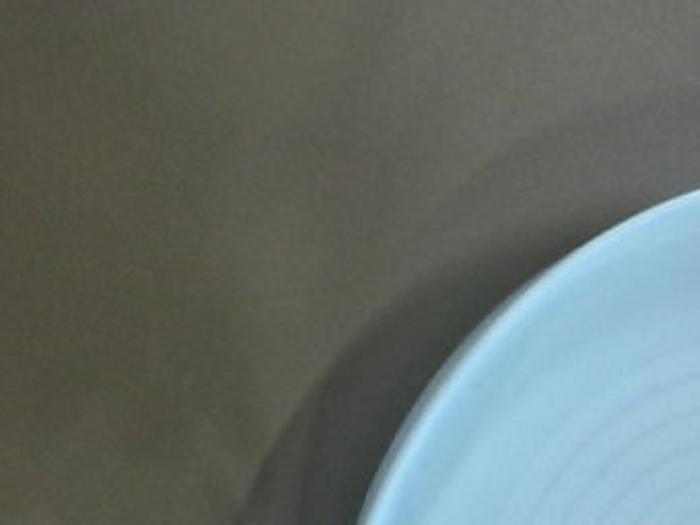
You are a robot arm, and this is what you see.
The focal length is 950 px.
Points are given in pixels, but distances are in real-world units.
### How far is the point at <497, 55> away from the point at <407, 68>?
Around 0.019 meters

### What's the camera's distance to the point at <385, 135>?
Around 0.175 meters

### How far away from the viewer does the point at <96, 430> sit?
Around 0.164 meters

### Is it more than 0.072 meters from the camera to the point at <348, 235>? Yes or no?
Yes

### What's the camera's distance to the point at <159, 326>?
Around 0.165 meters

